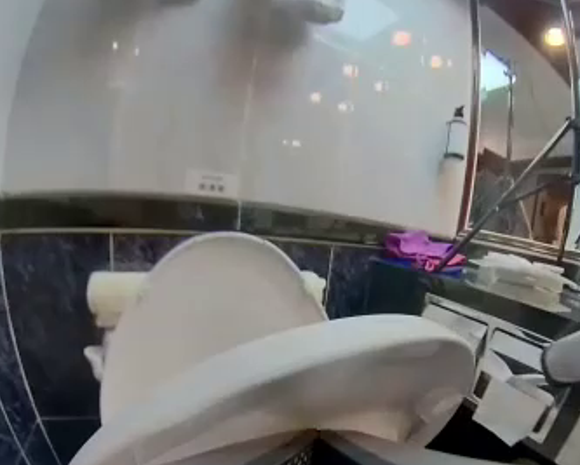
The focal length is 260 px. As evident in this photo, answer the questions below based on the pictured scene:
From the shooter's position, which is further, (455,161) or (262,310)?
(455,161)

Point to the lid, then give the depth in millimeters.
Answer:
(206, 307), 326 millimeters

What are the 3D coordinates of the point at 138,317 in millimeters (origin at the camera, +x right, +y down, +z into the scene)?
(-185, 95, 286)

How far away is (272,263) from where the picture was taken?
14.37 inches

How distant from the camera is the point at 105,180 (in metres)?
0.44

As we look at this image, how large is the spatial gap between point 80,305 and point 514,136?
1.53 m

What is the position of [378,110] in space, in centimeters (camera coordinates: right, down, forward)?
(21.4, -31.3, 63.8)

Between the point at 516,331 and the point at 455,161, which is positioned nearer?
the point at 516,331

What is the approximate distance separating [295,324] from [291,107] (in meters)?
0.44

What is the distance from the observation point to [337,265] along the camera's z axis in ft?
2.06

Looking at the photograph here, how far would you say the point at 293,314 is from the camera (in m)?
0.37

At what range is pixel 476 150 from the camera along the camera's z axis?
781mm

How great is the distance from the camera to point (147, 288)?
0.969ft

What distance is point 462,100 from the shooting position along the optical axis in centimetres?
75.7

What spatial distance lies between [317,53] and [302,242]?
0.43m

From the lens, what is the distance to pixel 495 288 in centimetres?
49.0

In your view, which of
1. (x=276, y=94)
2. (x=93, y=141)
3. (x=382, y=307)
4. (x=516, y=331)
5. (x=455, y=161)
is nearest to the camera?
(x=516, y=331)

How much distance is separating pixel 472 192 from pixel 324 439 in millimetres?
945

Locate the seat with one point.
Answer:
(321, 368)
